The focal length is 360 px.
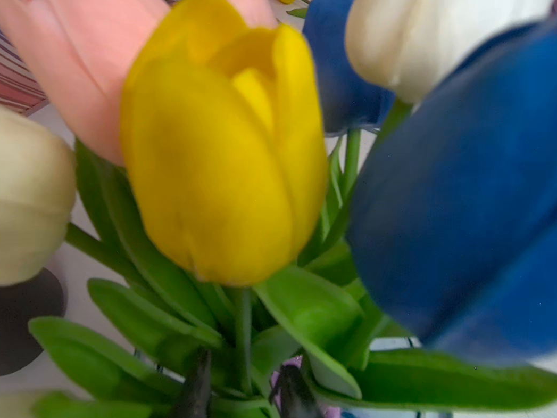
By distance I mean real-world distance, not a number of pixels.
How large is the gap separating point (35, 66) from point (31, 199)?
0.02 m

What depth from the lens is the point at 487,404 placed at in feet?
0.30

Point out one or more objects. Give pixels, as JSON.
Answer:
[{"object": "yellow tulip", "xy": [220, 148]}]

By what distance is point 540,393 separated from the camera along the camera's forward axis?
0.281 ft

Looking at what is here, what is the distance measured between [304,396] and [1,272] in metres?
0.07

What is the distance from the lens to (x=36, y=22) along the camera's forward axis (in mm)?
57

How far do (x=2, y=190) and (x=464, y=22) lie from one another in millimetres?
85

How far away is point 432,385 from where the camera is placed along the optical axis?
10.1cm

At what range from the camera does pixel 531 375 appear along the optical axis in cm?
8.9

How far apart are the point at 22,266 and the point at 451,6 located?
0.09m

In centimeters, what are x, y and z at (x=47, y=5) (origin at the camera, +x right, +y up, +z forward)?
(-4.0, 3.3, 5.6)

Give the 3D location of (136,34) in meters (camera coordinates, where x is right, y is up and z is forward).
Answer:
(-0.026, 0.030, 0.061)

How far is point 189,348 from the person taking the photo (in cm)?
10.8

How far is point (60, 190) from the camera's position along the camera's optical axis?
0.07m

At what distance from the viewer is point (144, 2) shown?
0.201 feet
